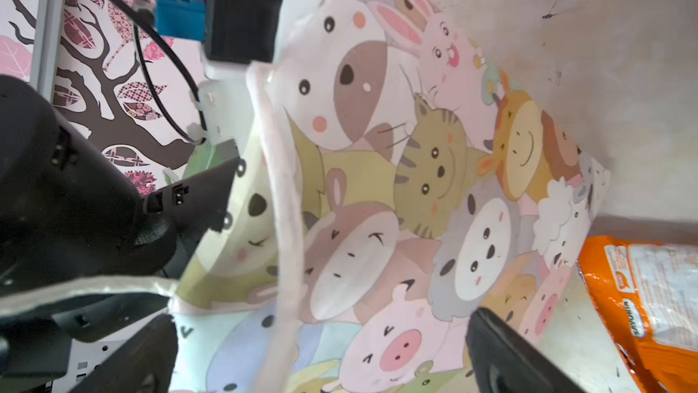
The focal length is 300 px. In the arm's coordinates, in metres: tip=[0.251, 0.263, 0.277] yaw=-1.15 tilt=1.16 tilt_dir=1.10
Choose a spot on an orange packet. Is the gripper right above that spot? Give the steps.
Orange packet: at (678, 299)
Where the gripper would land: (529, 295)
Offset right in the image ≈ 0.051 m
Offset up in the image ≈ -0.003 m
Image right, in the arm's axes = (cos(yaw), sin(yaw)) = (cos(-1.15), sin(-1.15)) = (0.408, -0.913)
Image up, in the arm's axes = (-sin(yaw), cos(yaw)) = (0.913, 0.408)
Move = offset right · image right + offset up · image up = 0.051 · (0.408, -0.913) + (-0.003) · (0.913, 0.408) = (0.018, -0.048) m
Target = tip + move = (0.251, 0.263) + (0.018, -0.048) = (0.269, 0.215) m
Length of the move = √(0.018² + (-0.048)²) = 0.051 m
Lined up (within 0.02 m)? 0.051 ≥ 0.02, so no
